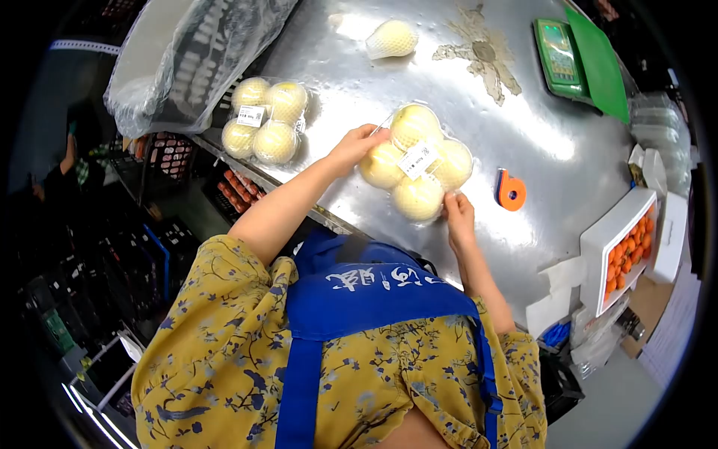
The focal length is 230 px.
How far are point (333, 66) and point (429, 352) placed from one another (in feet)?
1.802

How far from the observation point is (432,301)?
0.705 feet

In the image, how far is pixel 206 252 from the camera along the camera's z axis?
0.212 metres

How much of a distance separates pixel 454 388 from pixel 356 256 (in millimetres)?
242

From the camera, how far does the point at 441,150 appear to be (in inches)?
14.25

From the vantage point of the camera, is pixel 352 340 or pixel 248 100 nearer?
pixel 352 340

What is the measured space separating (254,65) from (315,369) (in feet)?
2.051

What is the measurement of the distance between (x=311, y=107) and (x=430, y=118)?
26.0cm

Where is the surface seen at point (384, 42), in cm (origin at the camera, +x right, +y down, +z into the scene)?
(5.6, -34.6, 34.1)

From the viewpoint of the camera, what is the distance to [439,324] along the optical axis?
0.732 ft

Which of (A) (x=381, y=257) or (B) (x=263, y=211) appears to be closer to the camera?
(B) (x=263, y=211)

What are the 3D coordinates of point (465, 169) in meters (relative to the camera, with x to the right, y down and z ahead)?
(0.196, -0.095, 0.371)

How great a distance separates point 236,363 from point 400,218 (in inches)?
17.08

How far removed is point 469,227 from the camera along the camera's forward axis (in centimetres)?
37.9

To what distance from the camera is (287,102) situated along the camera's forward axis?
38.7 centimetres

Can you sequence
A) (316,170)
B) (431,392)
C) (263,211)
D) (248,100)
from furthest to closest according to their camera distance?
(248,100) > (316,170) > (263,211) > (431,392)

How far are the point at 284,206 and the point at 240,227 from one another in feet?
0.225

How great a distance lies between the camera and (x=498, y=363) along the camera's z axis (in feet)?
0.648

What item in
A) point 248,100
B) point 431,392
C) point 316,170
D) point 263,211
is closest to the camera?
point 431,392

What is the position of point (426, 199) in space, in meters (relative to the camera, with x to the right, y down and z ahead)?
(0.128, -0.042, 0.403)

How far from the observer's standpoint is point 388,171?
1.311 ft

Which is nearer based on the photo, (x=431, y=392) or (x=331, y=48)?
(x=431, y=392)

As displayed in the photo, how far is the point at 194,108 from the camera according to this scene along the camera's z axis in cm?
32.4
